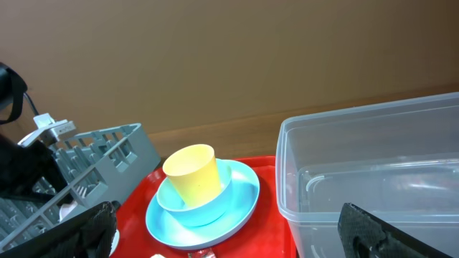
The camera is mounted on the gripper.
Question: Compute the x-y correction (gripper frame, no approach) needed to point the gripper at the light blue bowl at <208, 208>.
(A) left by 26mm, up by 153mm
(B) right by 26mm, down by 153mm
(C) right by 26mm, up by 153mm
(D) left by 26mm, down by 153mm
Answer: D

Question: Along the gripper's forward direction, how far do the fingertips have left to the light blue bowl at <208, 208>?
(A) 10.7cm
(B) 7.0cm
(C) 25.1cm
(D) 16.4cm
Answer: D

